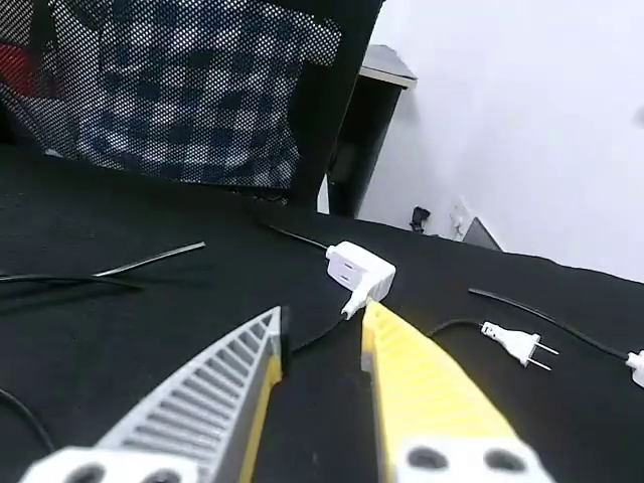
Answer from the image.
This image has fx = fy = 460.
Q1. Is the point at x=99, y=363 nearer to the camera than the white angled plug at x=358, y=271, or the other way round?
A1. The point at x=99, y=363

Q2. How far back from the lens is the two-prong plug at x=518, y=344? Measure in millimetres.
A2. 325 mm

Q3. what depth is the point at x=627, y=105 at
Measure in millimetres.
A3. 959 mm

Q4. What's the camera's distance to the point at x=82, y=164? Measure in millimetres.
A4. 406 mm

